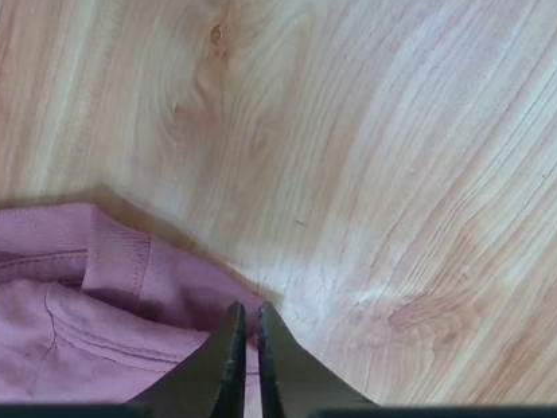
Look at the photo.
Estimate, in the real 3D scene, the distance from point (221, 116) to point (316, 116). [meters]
About 0.027 meters, straight-line.
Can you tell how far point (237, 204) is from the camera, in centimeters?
Maybe 15.7 centimeters.
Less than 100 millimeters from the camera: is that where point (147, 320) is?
nope
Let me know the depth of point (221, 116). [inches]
I'd say 5.8 inches.
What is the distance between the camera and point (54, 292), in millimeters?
About 157 millimeters from the camera.
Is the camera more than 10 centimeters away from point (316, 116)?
yep
